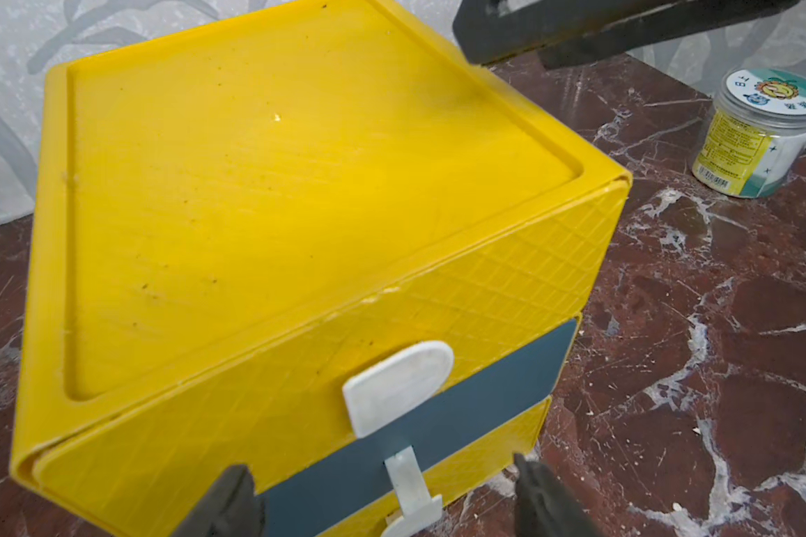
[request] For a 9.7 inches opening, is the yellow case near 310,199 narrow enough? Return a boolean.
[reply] True
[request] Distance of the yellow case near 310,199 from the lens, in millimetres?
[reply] 160 millimetres
